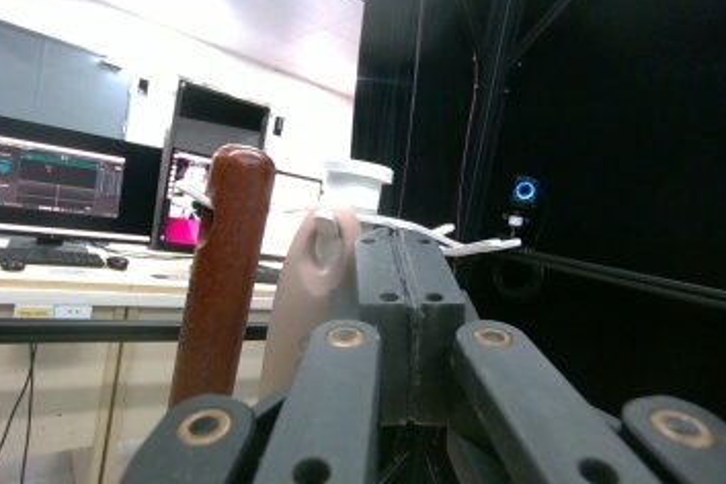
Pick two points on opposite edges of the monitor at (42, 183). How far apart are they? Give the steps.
True size ≈ 34.8 cm
Edge pixels: (36, 239), (49, 127)
Apparent size = sqrt((49 - 36)^2 + (239 - 127)^2) = 113 px
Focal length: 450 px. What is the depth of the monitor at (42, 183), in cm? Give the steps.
Distance from the camera = focal length * true size / apparent size = 450 * 34.8 / 113 = 138.6 cm
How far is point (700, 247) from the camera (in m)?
0.960
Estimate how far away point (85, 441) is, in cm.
124.2
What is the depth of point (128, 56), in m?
3.523
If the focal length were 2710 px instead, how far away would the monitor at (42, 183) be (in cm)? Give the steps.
Distance from the camera = focal length * true size / apparent size = 2710 * 34.8 / 113 = 834.6 cm
